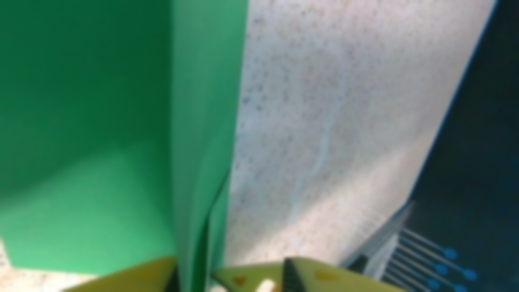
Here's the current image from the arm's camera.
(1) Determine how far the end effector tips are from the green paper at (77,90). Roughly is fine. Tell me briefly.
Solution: approx 0.06m
